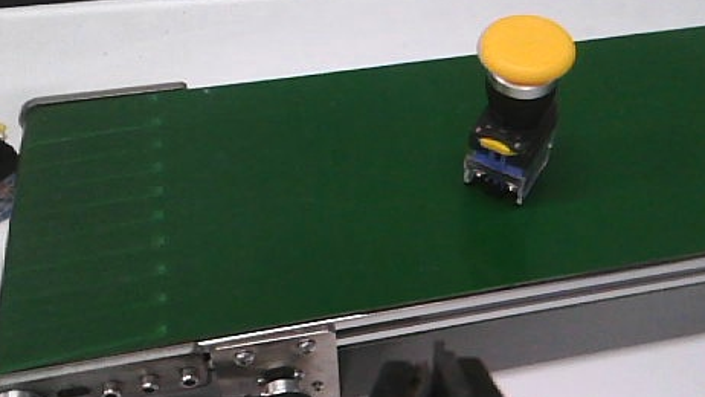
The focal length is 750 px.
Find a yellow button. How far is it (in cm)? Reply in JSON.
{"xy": [527, 49], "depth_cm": 28.2}
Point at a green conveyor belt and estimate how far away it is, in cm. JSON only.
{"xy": [194, 214], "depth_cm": 33.1}
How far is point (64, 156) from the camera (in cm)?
34.9
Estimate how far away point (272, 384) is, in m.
0.31
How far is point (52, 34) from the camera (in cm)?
51.1
